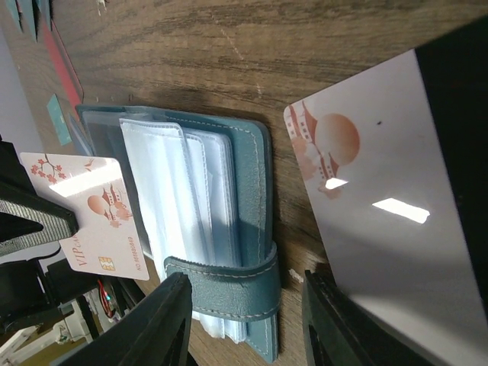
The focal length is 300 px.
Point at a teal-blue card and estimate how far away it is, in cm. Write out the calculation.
Position in the image: (53, 106)
Edge pixels: (51, 99), (66, 143)
Apparent size = √((66 - 51)² + (143 - 99)²) = 46 px
True size ≈ 5.5 cm
Depth = focal length · true size / apparent size = 300 · 5.5 / 46 = 35.9 cm
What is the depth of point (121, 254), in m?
0.173
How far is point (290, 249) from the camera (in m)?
0.100
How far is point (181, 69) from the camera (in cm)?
11.6
